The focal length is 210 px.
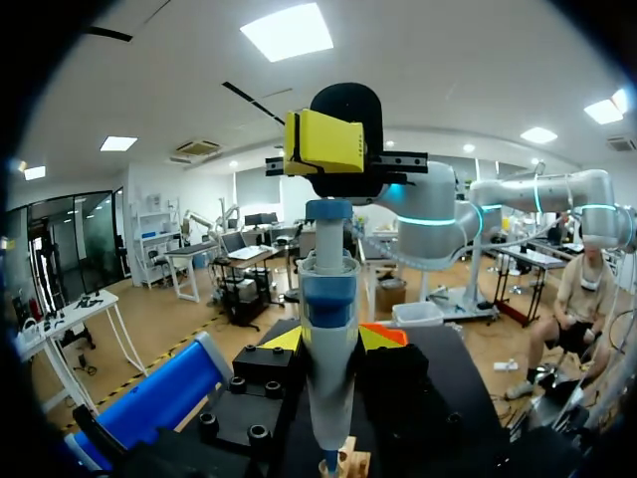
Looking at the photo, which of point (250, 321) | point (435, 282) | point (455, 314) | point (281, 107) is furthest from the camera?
point (435, 282)

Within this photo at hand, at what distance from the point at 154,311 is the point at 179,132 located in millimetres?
2741

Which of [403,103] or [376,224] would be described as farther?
[376,224]

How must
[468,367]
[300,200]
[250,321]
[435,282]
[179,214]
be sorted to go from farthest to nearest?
[300,200] > [179,214] > [435,282] > [250,321] > [468,367]

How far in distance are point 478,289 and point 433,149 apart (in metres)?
3.443

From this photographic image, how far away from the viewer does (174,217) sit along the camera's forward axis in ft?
12.948

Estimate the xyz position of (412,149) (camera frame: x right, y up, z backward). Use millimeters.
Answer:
(1978, 2323, -4318)

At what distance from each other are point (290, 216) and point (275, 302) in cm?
338.6

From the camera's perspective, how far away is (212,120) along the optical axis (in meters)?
2.323

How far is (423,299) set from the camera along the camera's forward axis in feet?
6.214

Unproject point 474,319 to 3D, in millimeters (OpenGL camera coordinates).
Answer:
(1595, -774, -1822)

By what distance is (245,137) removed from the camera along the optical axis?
333.1 cm

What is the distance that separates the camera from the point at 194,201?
455.3cm

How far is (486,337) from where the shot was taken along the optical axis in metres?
1.476

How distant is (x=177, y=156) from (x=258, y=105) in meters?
2.596

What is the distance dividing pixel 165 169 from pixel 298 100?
3655 millimetres

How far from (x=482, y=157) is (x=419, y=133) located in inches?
99.10

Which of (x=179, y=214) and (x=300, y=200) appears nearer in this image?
(x=179, y=214)

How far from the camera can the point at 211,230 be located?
246.8 cm

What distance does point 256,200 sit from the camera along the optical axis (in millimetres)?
5743

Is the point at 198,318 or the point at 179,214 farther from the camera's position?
the point at 179,214

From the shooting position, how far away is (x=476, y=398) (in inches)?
12.49

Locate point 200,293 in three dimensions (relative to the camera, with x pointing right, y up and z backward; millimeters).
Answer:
(-2080, -728, -2937)
